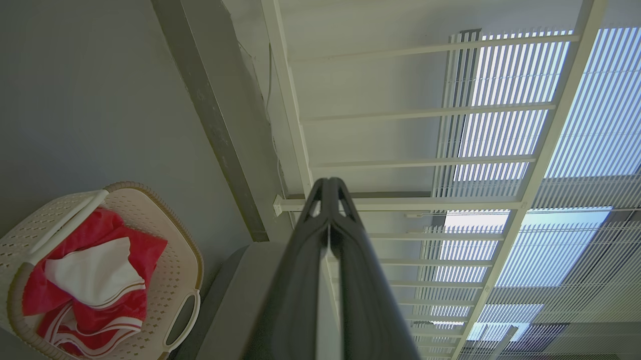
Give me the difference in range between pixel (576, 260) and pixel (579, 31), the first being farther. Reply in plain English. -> Close to 0.562 m.
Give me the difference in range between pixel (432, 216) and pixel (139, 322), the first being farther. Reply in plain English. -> Close to 0.687 m.
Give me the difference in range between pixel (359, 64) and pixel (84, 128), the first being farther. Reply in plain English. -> Close to 0.509 m.
